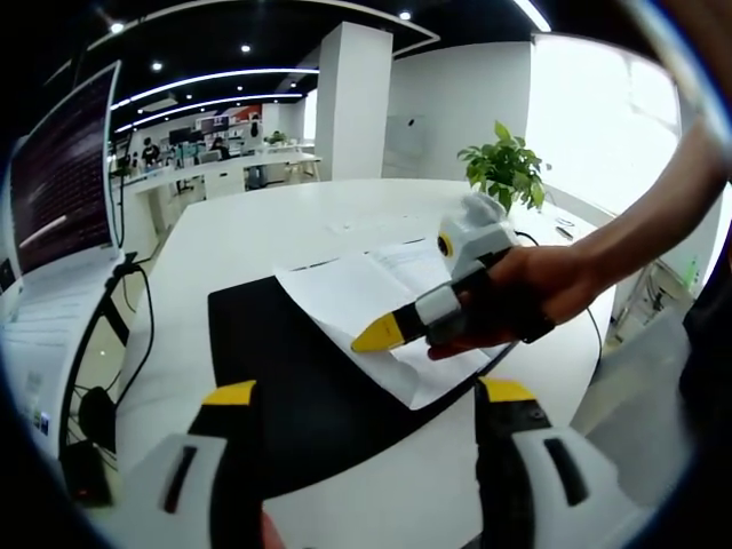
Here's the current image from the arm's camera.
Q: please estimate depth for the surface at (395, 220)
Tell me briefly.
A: The surface at (395, 220) is at a depth of 66.2 cm.
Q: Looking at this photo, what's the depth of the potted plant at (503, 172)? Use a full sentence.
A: From the viewpoint of this photo, the potted plant at (503, 172) is 76.5 cm away.
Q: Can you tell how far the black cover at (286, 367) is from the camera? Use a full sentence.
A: The picture puts the black cover at (286, 367) at a depth of 24.4 cm.
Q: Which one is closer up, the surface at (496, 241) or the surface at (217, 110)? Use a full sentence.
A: Comparing the surface at (496, 241) with the surface at (217, 110), the nearer to the camera is the surface at (496, 241).
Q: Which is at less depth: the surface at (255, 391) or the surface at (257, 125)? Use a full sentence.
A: Depth-wise, of the surface at (255, 391) and the surface at (257, 125), the nearer is the surface at (255, 391).
